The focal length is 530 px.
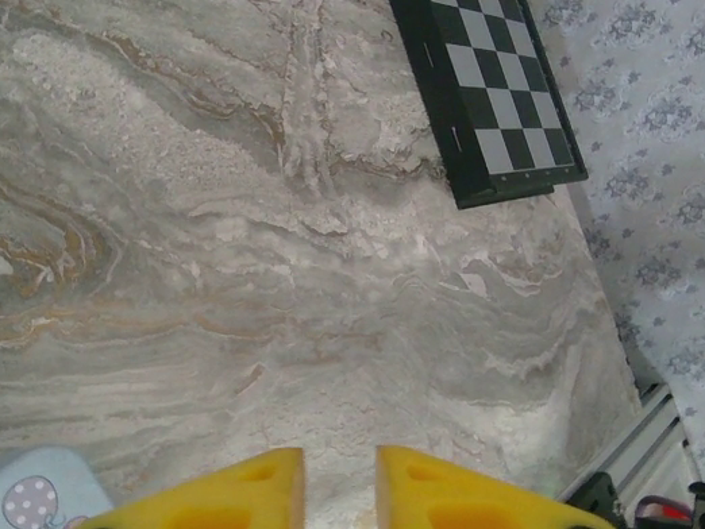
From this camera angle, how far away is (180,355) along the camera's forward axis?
0.28 m

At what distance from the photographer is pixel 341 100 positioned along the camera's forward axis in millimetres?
419

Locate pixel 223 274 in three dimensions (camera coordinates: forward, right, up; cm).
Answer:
(31.5, -7.7, -0.6)

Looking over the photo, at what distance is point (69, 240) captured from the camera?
264mm

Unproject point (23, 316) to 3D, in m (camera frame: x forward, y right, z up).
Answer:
(0.241, -0.155, -0.024)

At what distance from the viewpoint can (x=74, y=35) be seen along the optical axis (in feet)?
0.96

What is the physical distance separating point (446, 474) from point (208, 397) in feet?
0.77

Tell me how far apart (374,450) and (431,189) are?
225 mm

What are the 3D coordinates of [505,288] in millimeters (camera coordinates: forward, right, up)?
(497, 141, -22)

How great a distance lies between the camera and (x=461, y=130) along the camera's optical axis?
46.3cm

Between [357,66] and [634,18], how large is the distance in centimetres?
39.0

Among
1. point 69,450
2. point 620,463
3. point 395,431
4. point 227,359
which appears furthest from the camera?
point 620,463

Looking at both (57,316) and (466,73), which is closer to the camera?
(57,316)

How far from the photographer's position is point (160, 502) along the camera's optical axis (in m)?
0.07

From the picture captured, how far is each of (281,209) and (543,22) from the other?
0.53 m

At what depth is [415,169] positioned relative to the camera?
45.6cm

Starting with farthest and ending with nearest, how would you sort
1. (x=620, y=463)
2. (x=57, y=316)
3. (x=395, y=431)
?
(x=620, y=463), (x=395, y=431), (x=57, y=316)

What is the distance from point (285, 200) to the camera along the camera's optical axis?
0.36 meters

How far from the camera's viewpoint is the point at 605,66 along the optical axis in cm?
65.6

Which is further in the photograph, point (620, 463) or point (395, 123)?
point (620, 463)

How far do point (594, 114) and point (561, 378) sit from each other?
13.82 inches

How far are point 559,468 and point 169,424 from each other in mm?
366

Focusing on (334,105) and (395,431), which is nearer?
(395,431)
